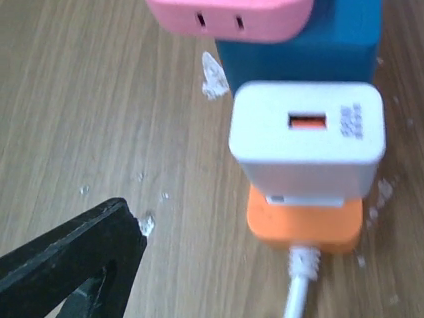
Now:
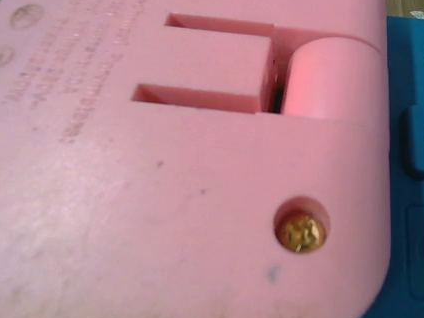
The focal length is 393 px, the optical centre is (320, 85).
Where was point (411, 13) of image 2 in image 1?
out of view
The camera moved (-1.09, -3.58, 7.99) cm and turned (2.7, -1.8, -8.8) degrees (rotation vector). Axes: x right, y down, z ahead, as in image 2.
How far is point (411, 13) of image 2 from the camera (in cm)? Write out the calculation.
In image 1: out of view, so can't triangulate
Depth ≈ 20.7 cm
